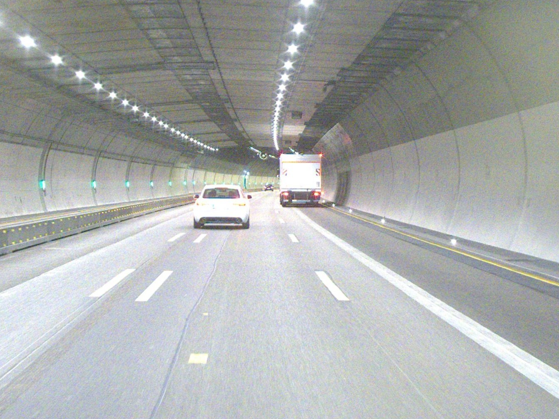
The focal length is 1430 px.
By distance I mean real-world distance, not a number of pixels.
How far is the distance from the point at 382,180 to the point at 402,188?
1178 centimetres

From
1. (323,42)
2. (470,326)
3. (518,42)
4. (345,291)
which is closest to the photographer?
(470,326)

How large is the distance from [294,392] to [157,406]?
1199mm

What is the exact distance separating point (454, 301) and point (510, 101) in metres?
14.6

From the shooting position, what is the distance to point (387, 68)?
4469 cm

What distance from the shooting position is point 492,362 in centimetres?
1232

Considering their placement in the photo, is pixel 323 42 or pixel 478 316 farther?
pixel 323 42

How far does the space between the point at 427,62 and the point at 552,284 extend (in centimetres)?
1923

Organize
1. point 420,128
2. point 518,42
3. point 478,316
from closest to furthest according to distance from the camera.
point 478,316, point 518,42, point 420,128

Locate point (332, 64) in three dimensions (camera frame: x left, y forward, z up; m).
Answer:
(-1.66, 44.44, 4.48)

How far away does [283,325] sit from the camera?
1516cm

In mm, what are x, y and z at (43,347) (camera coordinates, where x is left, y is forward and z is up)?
(2145, 12989, -1249)

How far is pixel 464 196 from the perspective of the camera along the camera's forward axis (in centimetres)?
4116

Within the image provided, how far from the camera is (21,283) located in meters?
20.9

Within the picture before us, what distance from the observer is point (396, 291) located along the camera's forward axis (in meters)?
20.0

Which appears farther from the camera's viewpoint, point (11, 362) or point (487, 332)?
point (487, 332)

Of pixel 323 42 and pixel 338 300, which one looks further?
pixel 323 42

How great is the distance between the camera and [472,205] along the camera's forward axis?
129 ft

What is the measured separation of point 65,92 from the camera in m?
54.6

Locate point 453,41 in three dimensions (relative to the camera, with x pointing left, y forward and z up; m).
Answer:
(-4.14, 34.02, 3.97)

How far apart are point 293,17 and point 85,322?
17708 mm

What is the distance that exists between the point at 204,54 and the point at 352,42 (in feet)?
21.7

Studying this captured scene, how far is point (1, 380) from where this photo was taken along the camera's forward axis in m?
10.8
